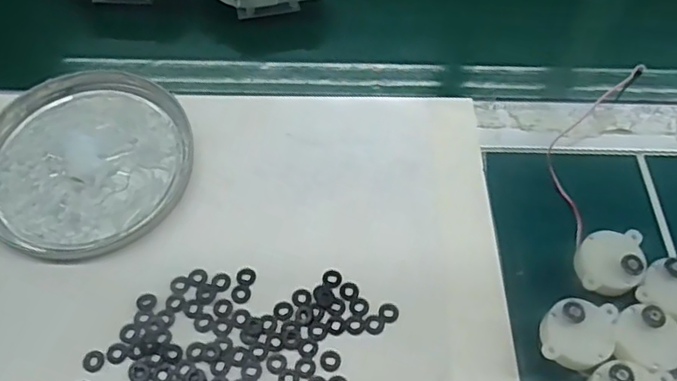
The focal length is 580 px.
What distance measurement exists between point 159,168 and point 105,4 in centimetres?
16.8

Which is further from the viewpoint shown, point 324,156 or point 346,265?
point 324,156

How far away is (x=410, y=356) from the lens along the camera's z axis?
303 mm

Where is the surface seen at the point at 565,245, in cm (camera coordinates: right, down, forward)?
(12.8, 3.1, 33.4)

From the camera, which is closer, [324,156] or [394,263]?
[394,263]

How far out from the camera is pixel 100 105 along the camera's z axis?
0.381 meters

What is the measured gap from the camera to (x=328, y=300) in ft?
1.039

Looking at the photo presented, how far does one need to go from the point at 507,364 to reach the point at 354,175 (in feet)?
0.446

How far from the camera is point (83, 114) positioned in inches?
14.82

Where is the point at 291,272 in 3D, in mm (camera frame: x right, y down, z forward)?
(-26, 46, 323)

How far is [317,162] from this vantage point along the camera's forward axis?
1.184ft

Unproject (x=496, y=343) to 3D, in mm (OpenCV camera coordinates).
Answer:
(82, 80, 308)

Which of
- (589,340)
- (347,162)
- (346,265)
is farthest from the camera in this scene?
(347,162)

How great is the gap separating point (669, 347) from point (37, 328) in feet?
1.036

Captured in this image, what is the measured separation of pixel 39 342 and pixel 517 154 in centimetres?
29.4

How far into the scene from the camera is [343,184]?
0.353m

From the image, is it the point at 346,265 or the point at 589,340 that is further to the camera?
the point at 346,265

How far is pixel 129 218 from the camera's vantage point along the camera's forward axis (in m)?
0.341

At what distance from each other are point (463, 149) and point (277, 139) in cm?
11.7

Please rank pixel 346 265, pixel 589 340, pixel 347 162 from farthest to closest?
pixel 347 162, pixel 346 265, pixel 589 340

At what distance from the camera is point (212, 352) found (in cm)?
30.0

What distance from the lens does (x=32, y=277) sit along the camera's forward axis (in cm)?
31.1

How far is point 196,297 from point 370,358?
9.9 centimetres
